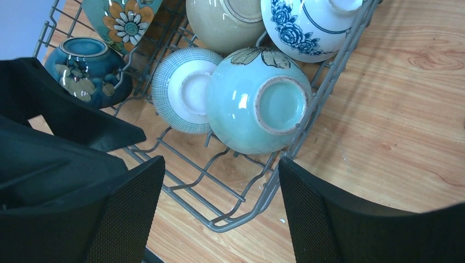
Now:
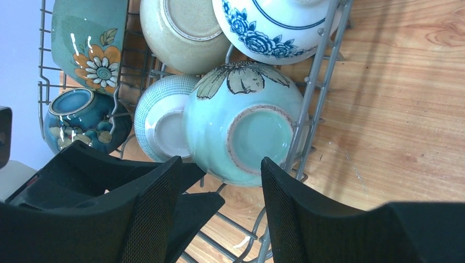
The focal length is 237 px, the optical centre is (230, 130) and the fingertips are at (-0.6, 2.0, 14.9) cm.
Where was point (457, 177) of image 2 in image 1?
[417, 163]
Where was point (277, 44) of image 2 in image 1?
[306, 39]
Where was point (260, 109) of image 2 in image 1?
[288, 80]
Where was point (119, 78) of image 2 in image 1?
[141, 39]
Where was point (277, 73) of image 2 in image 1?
[296, 64]
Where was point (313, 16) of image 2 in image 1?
[339, 25]
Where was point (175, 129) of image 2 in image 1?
[197, 88]
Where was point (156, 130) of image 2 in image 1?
[183, 84]
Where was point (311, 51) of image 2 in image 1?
[326, 54]
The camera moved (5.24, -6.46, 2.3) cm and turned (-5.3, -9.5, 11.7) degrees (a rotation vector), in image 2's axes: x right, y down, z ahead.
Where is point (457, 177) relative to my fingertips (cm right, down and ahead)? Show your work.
Match in image 1: (417, 163)
Lens distortion: small
Without the rotation = (417, 163) rotated by (5.3, 9.5, -11.7) degrees = (492, 95)
Shift in y = 95 - 177 = -82 px
Pixels from centre = 95 - 130 = -35 px
Depth = (focal length * move down - pixels from centre * move ahead) / shift = (237 * (-6.46) - (-35) * 2.3) / (-82) = (-1531.02 - (-80.5)) / (-82) = -1450.52 / (-82) = 17.7 cm
Right of the camera: about 17.2 cm
Down from the camera: about 3.6 cm
Offset = (right, down, depth) - fingertips = (17.2, 3.6, 17.7) - (-0.6, 2.0, 14.9) = (17.8, 1.6, 2.8) cm
Between the fingers? no
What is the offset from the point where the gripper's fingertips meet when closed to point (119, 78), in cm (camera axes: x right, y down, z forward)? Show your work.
Match in image 1: (141, 39)
Lens distortion: small
Without the rotation = (141, 39) rotated by (5.3, 9.5, -11.7) degrees = (163, 35)
Shift in x = 163 - 119 = 44 px
Pixels from centre = 163 - 230 = -67 px
Depth = (focal length * move right - pixels from centre * move ahead) / shift = (237 * 5.24 - (-67) * 2.3) / 44 = (1241.88 - (-154.1)) / 44 = 1395.98 / 44 = 31.7 cm
Right of the camera = (x - centre x) * depth / focal length = (119 - 230) * 31.7 / 237 = -14.8 cm
Down from the camera = (y - centre y) * depth / focal length = (78 - 130) * 31.7 / 237 = -7.0 cm
Offset = (right, down, depth) - fingertips = (-14.8, -7.0, 31.7) - (-0.6, 2.0, 14.9) = (-14.2, -9.0, 16.8) cm
Between the fingers? no
